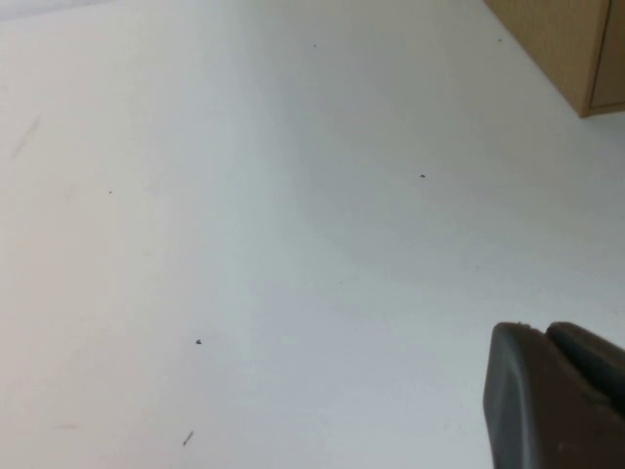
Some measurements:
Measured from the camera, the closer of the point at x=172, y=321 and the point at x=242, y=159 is the point at x=172, y=321.
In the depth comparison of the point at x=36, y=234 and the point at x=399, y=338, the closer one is the point at x=399, y=338.
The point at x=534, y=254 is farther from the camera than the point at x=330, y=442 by 5.8 cm.
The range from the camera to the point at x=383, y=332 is 28.4 cm.
